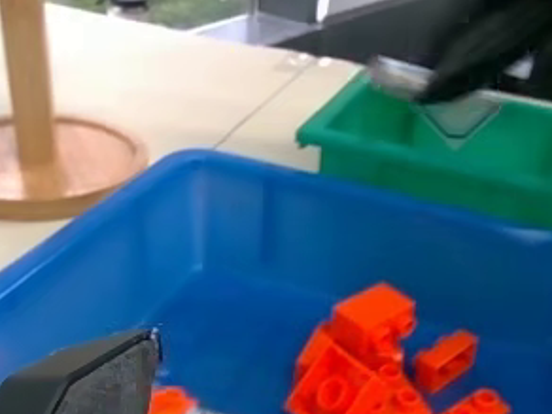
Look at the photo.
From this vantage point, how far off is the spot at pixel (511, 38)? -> 344 mm
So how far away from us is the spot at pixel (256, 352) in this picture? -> 314 mm
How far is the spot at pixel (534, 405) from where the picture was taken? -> 290 mm
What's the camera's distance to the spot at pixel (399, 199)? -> 329 mm
